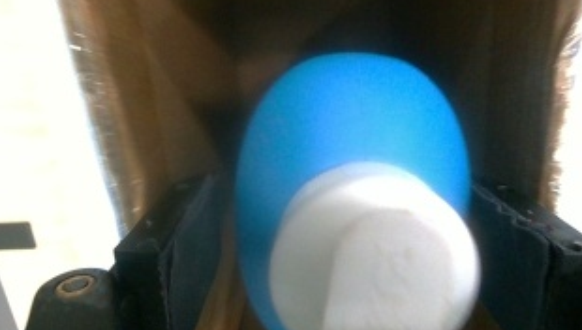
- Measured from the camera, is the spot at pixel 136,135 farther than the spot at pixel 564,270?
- Yes
